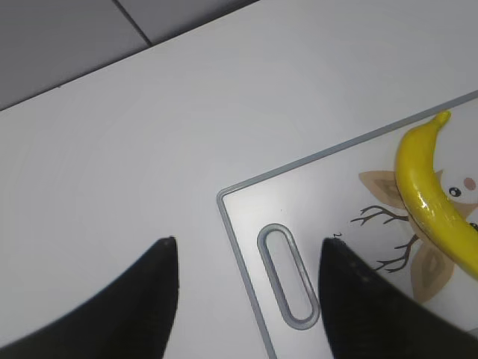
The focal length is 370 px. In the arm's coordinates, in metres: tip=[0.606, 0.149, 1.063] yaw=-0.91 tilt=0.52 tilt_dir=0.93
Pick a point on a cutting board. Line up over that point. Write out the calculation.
Cutting board: pixel (337, 192)
Spot straight below the gripper: (282, 234)
Offset right in the picture ~ 0.059 m
Offset up in the picture ~ 0.045 m
Picture right, in the arm's axes = (cos(yaw), sin(yaw)) = (cos(-0.91), sin(-0.91)) = (0.614, -0.790)
Picture up, in the arm's axes = (-sin(yaw), cos(yaw)) = (0.790, 0.614)
Move = offset right * picture right + offset up * picture up = 0.059 * (0.614, -0.790) + 0.045 * (0.790, 0.614) = (0.072, -0.019) m
New position = tip + move = (0.606, 0.149) + (0.072, -0.019) = (0.678, 0.130) m
Distance to move = sqrt(0.072**2 + (-0.019)**2) = 0.074 m
Lined up already (within 0.02 m)? 0.074 >= 0.02, so no
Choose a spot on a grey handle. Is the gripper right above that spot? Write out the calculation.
Grey handle: pixel (301, 324)
Spot straight below the gripper: (282, 234)
Offset right in the picture ~ 0.019 m
Offset up in the picture ~ -0.090 m
Picture right, in the arm's axes = (cos(yaw), sin(yaw)) = (cos(-0.91), sin(-0.91)) = (0.614, -0.790)
Picture up, in the arm's axes = (-sin(yaw), cos(yaw)) = (0.790, 0.614)
Move = offset right * picture right + offset up * picture up = 0.019 * (0.614, -0.790) + (-0.090) * (0.790, 0.614) = (-0.059, -0.070) m
New position = tip + move = (0.606, 0.149) + (-0.059, -0.070) = (0.547, 0.079) m
Distance to move = sqrt((-0.059)**2 + (-0.070)**2) = 0.092 m
Lined up (within 0.02 m)? 0.092 >= 0.02, so no
